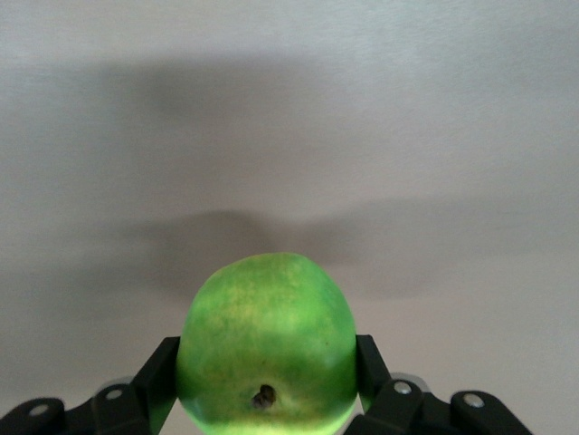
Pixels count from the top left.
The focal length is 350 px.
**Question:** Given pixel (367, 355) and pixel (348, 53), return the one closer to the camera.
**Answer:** pixel (367, 355)

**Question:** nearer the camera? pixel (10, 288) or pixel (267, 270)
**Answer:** pixel (267, 270)

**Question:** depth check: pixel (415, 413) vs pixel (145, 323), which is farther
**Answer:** pixel (145, 323)

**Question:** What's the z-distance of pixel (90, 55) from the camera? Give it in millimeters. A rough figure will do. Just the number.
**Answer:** 186

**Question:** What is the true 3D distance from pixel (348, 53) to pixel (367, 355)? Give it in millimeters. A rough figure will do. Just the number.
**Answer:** 152

